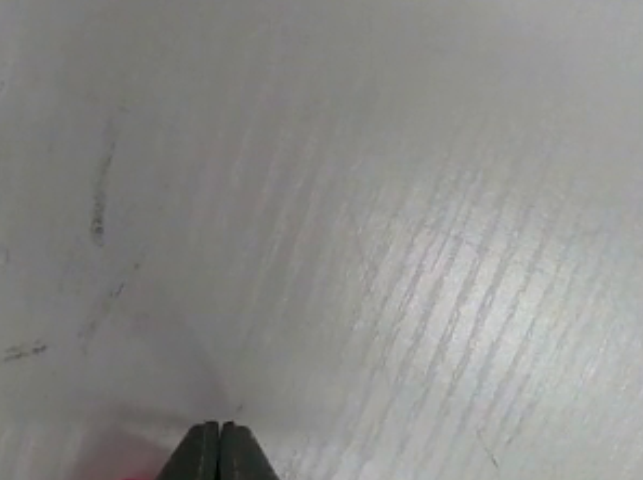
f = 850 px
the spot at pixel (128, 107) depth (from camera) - 14 cm.
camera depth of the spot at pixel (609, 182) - 15 cm.
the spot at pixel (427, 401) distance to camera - 16 cm.
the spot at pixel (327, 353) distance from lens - 15 cm.
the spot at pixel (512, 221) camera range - 15 cm.
